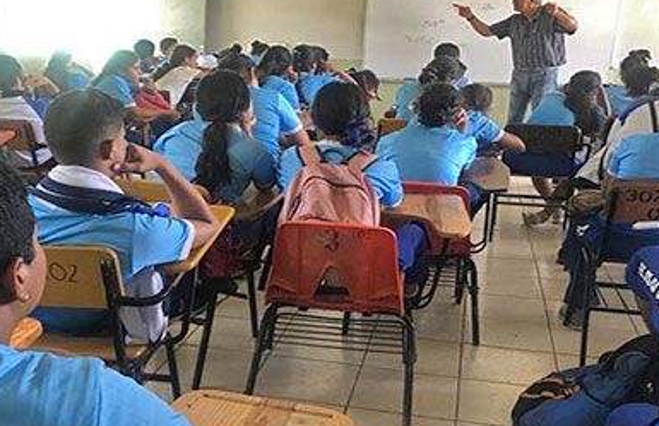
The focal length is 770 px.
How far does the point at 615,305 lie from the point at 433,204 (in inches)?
60.2

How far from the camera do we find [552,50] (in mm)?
6882

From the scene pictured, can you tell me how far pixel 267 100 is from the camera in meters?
4.12

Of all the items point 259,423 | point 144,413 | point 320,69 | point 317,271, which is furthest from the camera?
point 320,69

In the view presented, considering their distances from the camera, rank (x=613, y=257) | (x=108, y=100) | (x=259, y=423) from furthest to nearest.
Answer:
(x=613, y=257) → (x=108, y=100) → (x=259, y=423)

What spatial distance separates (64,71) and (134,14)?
10.5ft

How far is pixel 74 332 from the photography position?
2.05 meters

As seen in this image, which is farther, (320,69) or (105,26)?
(105,26)

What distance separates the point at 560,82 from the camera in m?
8.56

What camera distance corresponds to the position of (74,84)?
6.15 meters

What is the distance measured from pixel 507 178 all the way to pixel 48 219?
2287 mm

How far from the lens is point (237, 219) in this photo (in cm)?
283

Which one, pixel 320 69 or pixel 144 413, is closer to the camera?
pixel 144 413

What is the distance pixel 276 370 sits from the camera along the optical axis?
3.00 meters

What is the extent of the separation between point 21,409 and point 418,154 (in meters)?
2.85

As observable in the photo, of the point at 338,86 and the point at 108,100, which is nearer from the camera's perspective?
the point at 108,100

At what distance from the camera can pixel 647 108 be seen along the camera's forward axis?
3.88 m

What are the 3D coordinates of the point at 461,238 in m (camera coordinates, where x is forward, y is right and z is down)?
(2.53, 0.42, 0.08)

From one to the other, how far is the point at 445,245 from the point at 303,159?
0.58m

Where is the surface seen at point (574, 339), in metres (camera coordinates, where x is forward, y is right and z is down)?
(3.41, 1.04, 0.54)

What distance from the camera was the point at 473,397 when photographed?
112 inches

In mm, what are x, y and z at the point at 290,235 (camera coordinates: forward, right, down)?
(2449, -126, 71)

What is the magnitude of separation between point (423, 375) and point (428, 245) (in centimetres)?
53
